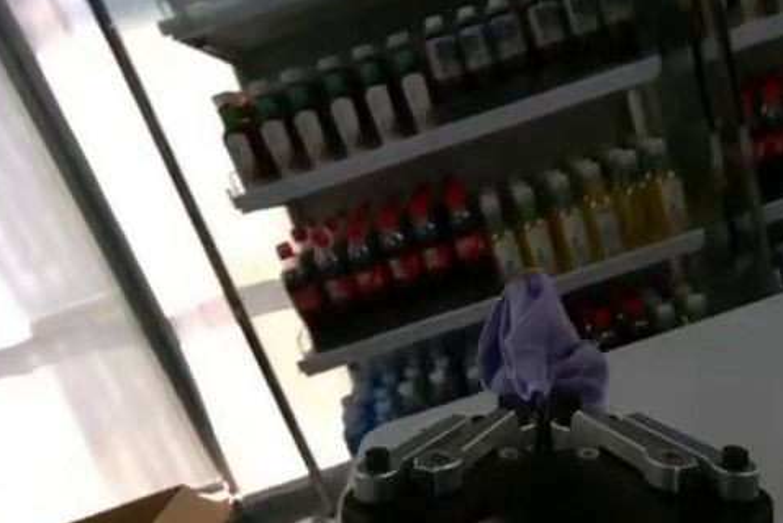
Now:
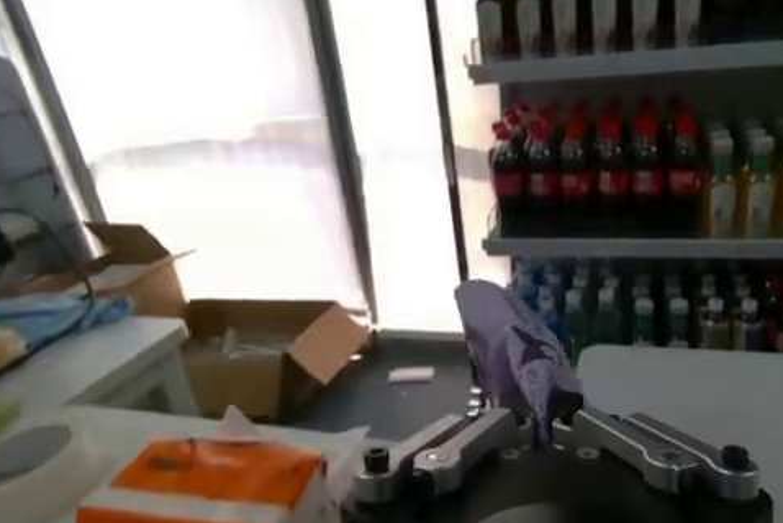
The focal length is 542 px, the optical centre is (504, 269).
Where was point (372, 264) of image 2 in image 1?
[214, 430]
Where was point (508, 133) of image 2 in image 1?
[293, 250]
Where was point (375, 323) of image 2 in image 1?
[236, 492]
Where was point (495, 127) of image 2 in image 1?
[279, 248]
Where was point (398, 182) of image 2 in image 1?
[218, 333]
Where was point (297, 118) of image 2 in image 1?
[84, 302]
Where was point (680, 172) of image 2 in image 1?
[462, 240]
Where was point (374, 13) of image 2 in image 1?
[143, 174]
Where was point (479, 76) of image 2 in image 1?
[246, 204]
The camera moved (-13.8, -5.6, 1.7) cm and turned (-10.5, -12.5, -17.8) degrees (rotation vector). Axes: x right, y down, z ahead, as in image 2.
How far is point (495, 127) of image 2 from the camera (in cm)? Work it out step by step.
Same point in image 1: (279, 248)
Lens distortion: small
With the camera's turn undone = (279, 248) rotated by (10.5, 12.5, 17.8) degrees = (433, 103)
Disparity in x = 433 − 495 = -62 px
Pixels from centre = 433 − 504 = -71 px
Depth = (focal length × move right − pixels from centre × move ahead) / disparity = (542 × (-13.8) − (-71) × 1.7) / (-62) = (-7479.6 − (-120.7)) / (-62) = -7358.9 / (-62) = 118.7 cm
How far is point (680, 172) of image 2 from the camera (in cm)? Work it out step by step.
Same point in image 1: (462, 240)
Lens distortion: small
With the camera's turn undone = (462, 240) rotated by (10.5, 12.5, 17.8) degrees = (607, 145)
Disparity in x = 607 − 680 = -73 px
Pixels from centre = 607 − 504 = 103 px
Depth = (focal length × move right − pixels from centre × move ahead) / disparity = (542 × (-13.8) − 103 × 1.7) / (-73) = (-7479.6 − 175.1) / (-73) = -7654.7 / (-73) = 104.9 cm
